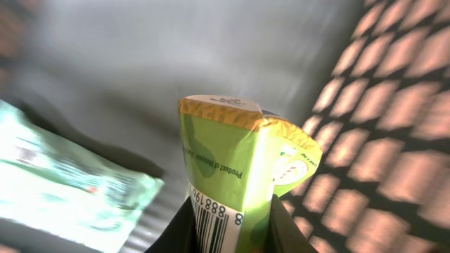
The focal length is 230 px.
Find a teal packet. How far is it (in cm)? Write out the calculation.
Pixel: (74, 196)
Opposite edges: (38, 229), (80, 146)
Size in the image = √((80 - 38)² + (229 - 146)²) = 93 px
Real size ≈ 7.5 cm
Depth = focal length × real size / size in the image = 230 × 7.5 / 93 = 18.5 cm
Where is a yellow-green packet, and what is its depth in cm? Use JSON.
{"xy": [252, 154], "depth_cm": 5.7}
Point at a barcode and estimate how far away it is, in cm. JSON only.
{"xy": [219, 220], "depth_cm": 6.3}
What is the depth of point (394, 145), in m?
0.121
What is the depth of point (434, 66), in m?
0.121
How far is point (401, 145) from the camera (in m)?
0.118
